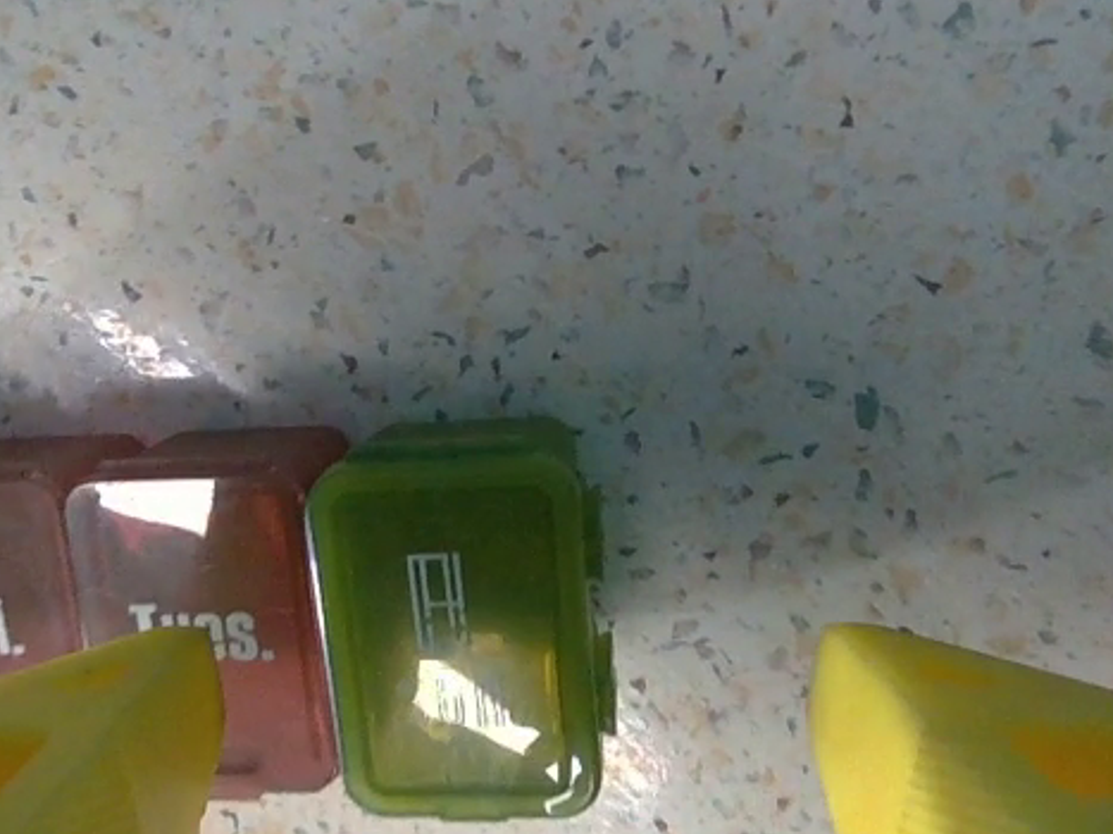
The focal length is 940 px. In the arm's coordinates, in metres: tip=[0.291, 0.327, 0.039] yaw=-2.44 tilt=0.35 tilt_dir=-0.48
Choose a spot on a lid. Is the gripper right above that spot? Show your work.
Lid: pixel (451, 530)
Spot straight below the gripper: (517, 658)
Offset right in the picture: about -0.006 m
Offset up in the picture: about 0.014 m
Picture right, in the arm's axes = (cos(yaw), sin(yaw)) = (cos(-2.44), sin(-2.44)) = (-0.764, -0.645)
Picture up, in the arm's axes = (-sin(yaw), cos(yaw)) = (0.645, -0.764)
Move = offset right * picture right + offset up * picture up = -0.006 * (-0.764, -0.645) + 0.014 * (0.645, -0.764) = (0.014, -0.007) m
Target = tip + move = (0.291, 0.327) + (0.014, -0.007) = (0.305, 0.320) m
Length of the move = sqrt(0.014^2 + (-0.007)^2) = 0.016 m
Lined up (within 0.02 m)? 0.016 < 0.02, so yes
